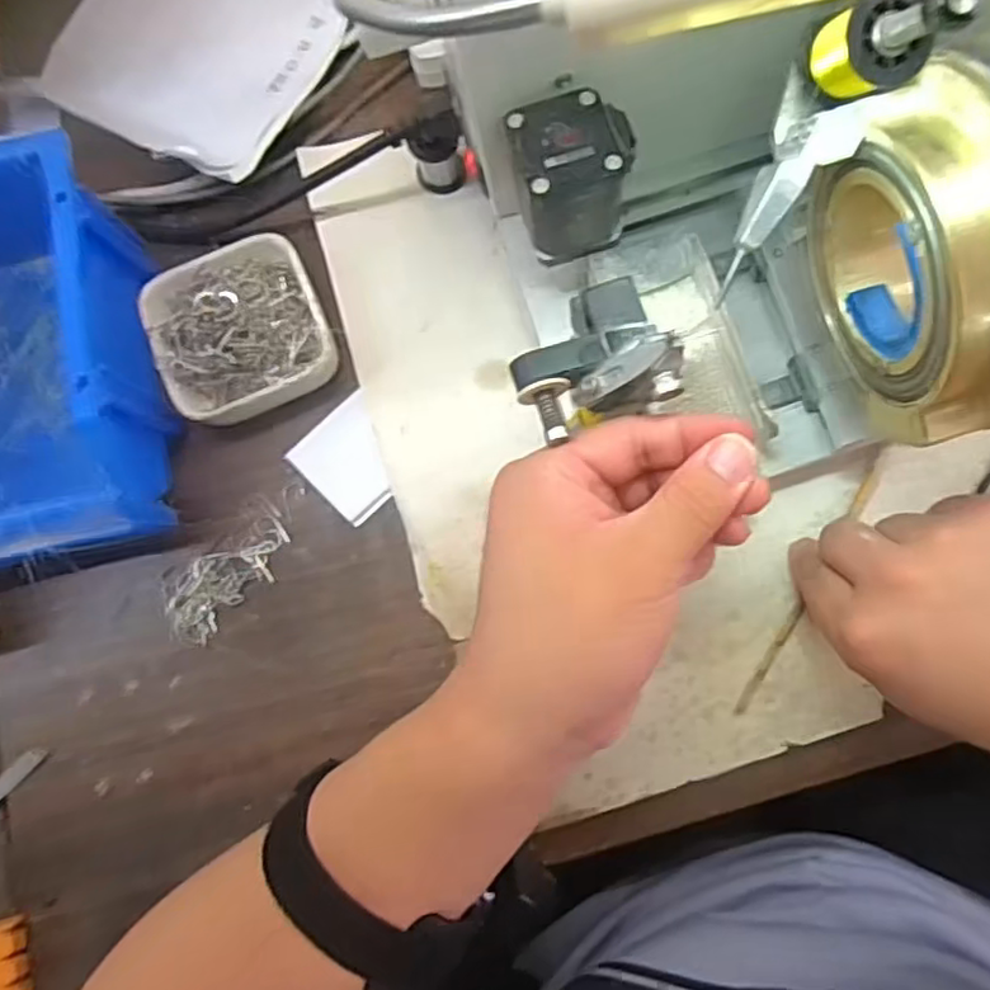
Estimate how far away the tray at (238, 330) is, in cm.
39.7
